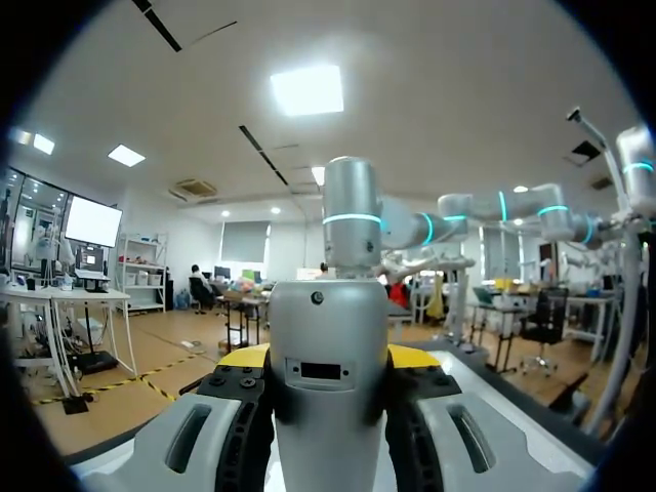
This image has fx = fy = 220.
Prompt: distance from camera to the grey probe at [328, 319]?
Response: About 73 mm

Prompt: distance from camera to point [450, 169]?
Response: About 2808 mm

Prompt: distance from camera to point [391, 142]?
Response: About 2405 mm

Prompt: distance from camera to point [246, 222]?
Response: About 5151 mm

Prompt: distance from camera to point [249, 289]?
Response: About 2190 mm

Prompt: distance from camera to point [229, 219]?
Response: About 5166 mm

